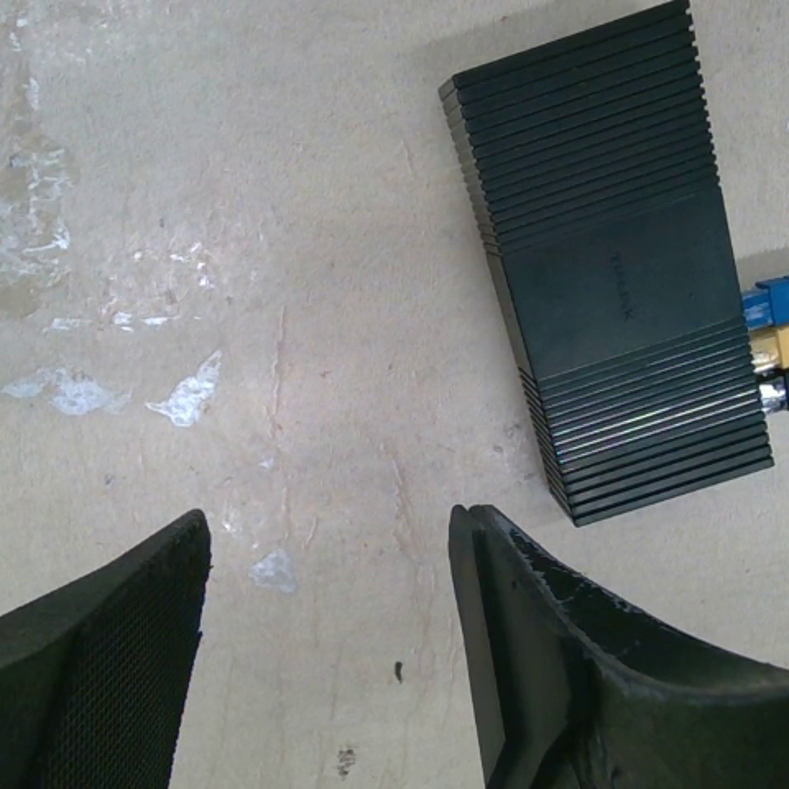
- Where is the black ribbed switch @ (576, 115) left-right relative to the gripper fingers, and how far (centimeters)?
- 6.1cm to the right
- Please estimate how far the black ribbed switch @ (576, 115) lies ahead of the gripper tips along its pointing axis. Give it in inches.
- About 4.1in
